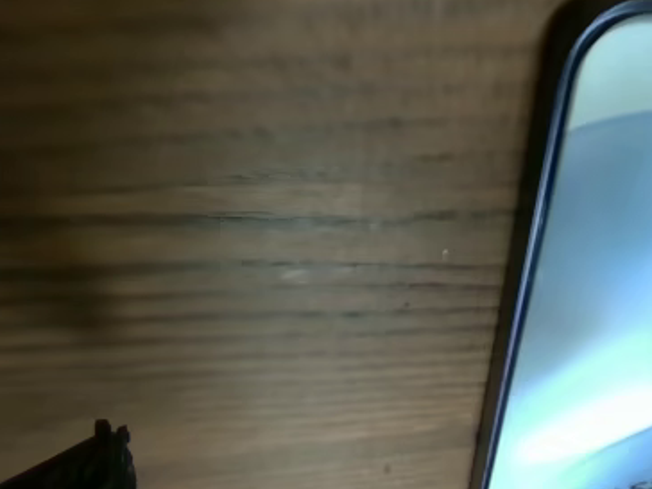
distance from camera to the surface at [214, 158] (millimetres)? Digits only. 89
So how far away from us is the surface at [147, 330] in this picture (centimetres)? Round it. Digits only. 11
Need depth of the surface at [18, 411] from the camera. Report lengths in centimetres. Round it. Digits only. 12
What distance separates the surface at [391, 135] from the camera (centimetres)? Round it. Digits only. 9
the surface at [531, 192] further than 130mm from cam no
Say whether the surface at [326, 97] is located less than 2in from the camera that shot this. no
